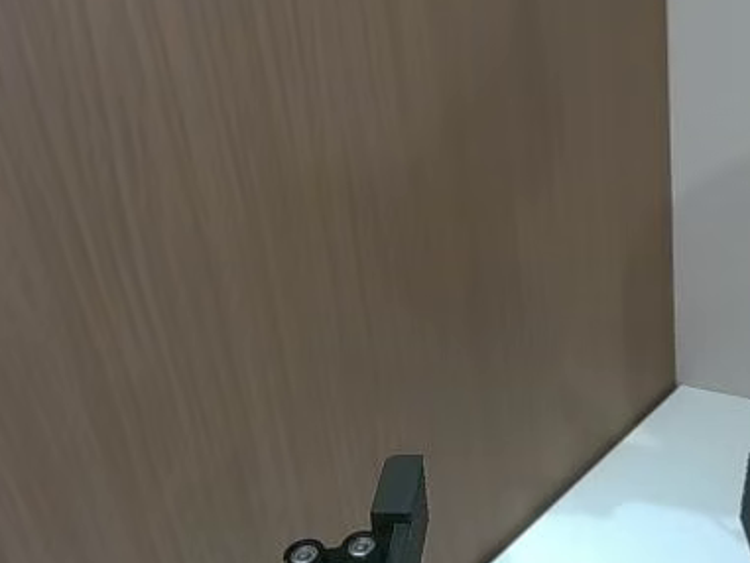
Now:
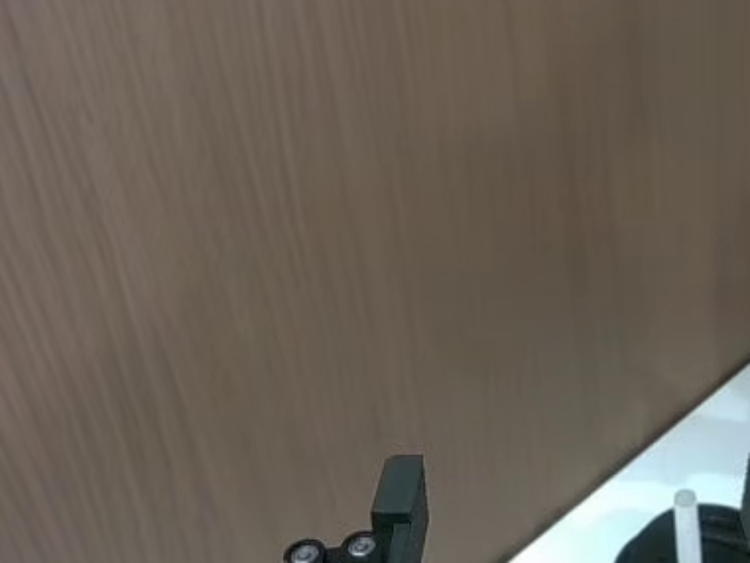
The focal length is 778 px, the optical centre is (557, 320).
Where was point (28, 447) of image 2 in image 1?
out of view
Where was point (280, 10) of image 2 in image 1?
[118, 13]
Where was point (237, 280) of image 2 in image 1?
[63, 334]
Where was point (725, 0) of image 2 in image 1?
[632, 26]
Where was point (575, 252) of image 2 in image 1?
[477, 291]
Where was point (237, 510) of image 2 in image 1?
out of view
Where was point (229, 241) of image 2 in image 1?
[52, 287]
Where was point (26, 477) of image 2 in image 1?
out of view
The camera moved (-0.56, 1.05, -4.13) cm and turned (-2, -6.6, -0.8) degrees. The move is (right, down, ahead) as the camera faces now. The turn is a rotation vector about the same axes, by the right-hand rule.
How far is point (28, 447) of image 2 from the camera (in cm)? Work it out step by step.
In image 1: out of view, so can't triangulate
Estimated depth ≈ 28.4 cm
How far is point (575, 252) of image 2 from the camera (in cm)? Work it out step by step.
In image 1: (477, 291)
Lens distortion: small
Without the rotation = (477, 291) rotated by (2, 6.6, 0.8) degrees = (567, 263)
Disparity in y = 263 − 252 = 11 px
Pixels from centre = 263 − 320 = -57 px
Depth = (focal length × move down − pixels from centre × move ahead) / disparity = (778 × 1.05 − (-57) × (-4.13)) / 11 = (816.9 − 235.41) / 11 = 581.49 / 11 = 52.9 cm
